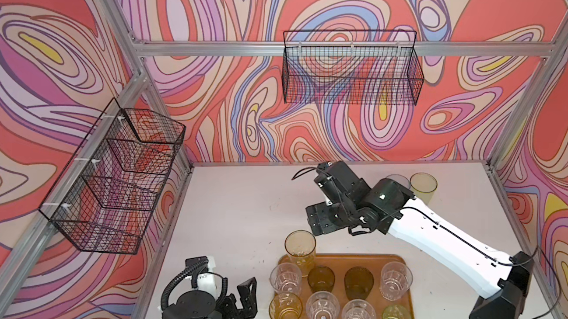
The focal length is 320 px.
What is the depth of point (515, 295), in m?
0.442
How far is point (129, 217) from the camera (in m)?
0.765
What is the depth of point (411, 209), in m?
0.485
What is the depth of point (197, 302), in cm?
49.2
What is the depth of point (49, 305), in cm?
64.8
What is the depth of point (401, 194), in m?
0.531
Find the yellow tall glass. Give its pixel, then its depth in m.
(299, 244), 0.841 m
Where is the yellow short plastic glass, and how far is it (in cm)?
(285, 309), 87.0 cm
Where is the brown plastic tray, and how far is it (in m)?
(355, 311), 0.823 m
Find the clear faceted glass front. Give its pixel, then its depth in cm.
(322, 307), 87.0 cm
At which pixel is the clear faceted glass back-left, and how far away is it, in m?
(287, 278), 0.912 m
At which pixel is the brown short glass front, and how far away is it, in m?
(320, 278), 0.858 m
